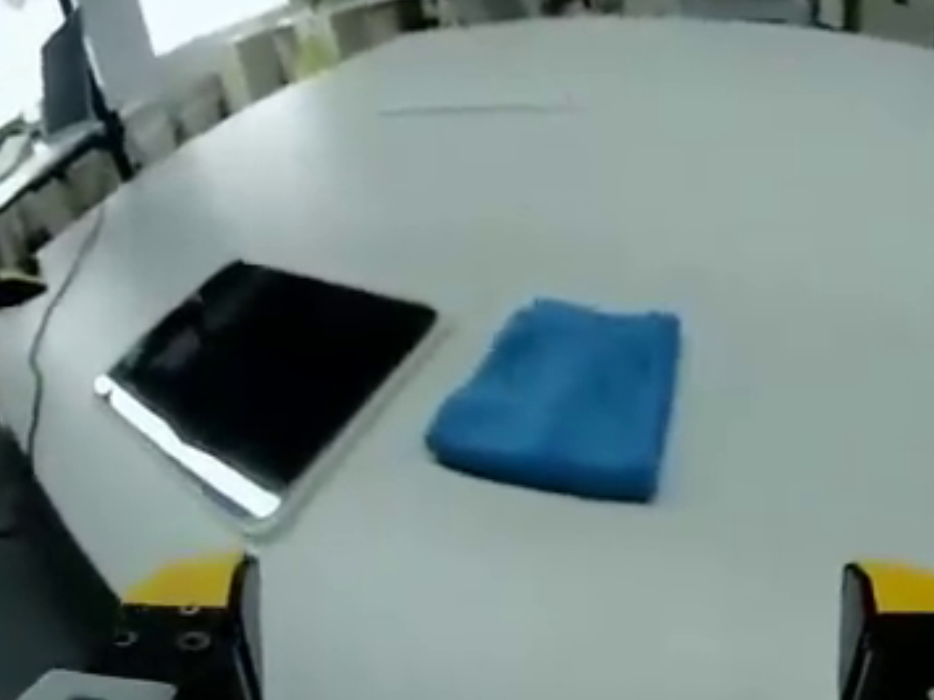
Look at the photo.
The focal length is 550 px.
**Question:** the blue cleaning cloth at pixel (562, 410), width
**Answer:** 3.6 in

